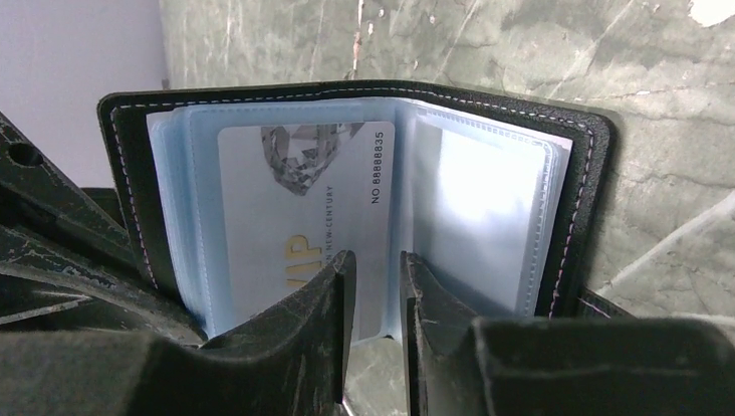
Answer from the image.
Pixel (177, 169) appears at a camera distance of 12.1cm.
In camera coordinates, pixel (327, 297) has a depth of 10.2cm.
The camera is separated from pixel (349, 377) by 24.2cm.
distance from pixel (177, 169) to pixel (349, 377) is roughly 16.5cm
